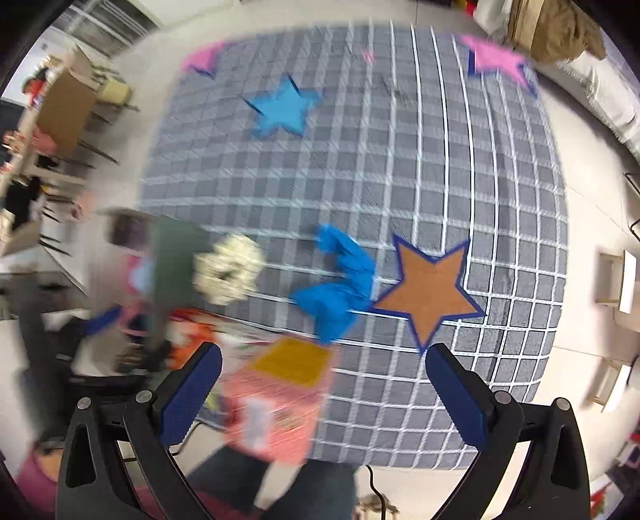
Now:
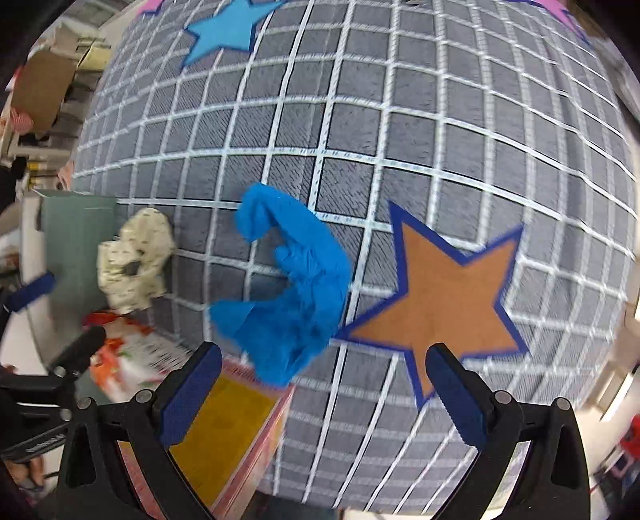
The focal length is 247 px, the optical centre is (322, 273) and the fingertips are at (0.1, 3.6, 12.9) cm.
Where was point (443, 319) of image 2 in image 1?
[427, 295]
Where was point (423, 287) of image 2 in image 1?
[413, 278]
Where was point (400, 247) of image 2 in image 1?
[399, 257]
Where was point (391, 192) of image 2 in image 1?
[393, 229]
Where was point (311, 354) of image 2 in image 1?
[352, 320]
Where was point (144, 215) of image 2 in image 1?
[240, 240]
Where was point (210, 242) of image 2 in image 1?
[286, 257]
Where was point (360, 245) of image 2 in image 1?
[377, 256]
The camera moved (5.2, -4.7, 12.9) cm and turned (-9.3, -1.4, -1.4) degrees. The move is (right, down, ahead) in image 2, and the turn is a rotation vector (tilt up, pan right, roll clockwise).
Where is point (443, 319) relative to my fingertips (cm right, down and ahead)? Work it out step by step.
Same point in image 1: (427, 295)
Lens distortion: significant, but it mostly cancels in the depth
Without the rotation = (427, 295) rotated by (9.3, 1.4, 1.4) degrees = (434, 257)
Parallax in y = 257 - 319 = -62 px
Pixels from centre = 257 - 273 = -16 px
Depth = (focal length * move down - pixels from centre * move ahead) / parallax = (247 * (-4.7) - (-16) * 12.9) / (-62) = (-1160.9 - (-206.4)) / (-62) = -954.5 / (-62) = 15.4 cm
Right of the camera ~ 8.4 cm
Down from the camera ~ 3.2 cm
From the fingertips = (right, down, depth) - fingertips = (8.4, 3.2, 15.4) - (0.1, 3.6, 12.9) = (8.3, -0.4, 2.5) cm
If I closed now, would that point be between the fingertips? no
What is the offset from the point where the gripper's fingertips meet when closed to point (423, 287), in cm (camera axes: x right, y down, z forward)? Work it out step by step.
Same point in image 1: (413, 278)
Lens distortion: small
Without the rotation = (413, 278) rotated by (9.3, 1.4, 1.4) degrees = (421, 240)
Parallax in y = 240 - 287 = -47 px
Pixels from centre = 240 - 273 = -33 px
Depth = (focal length * move down - pixels from centre * move ahead) / parallax = (247 * (-4.7) - (-33) * 12.9) / (-47) = (-1160.9 - (-425.7)) / (-47) = -735.2 / (-47) = 15.6 cm
Right of the camera ~ 6.8 cm
Down from the camera ~ 0.9 cm
From the fingertips = (right, down, depth) - fingertips = (6.8, 0.9, 15.6) - (0.1, 3.6, 12.9) = (6.7, -2.7, 2.7) cm
If I closed now, would that point be between the fingertips? no
